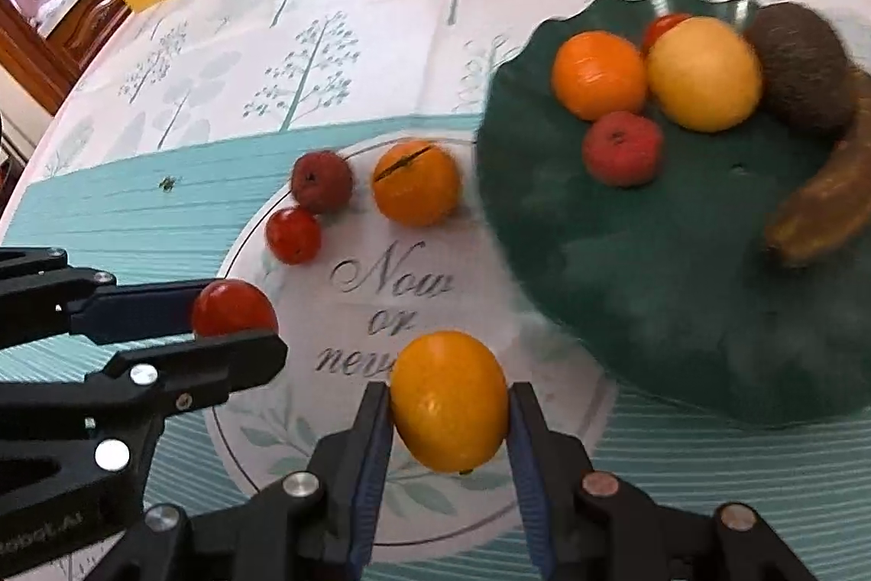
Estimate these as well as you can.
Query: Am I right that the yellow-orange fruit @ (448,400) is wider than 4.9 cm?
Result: no
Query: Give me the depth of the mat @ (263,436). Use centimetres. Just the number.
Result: 18.8
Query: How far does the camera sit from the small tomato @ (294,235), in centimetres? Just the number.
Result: 20.7
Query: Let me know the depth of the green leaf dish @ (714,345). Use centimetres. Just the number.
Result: 14.7
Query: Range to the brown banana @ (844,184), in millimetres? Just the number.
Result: 137
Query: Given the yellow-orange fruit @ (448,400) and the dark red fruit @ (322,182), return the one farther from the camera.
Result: dark red fruit
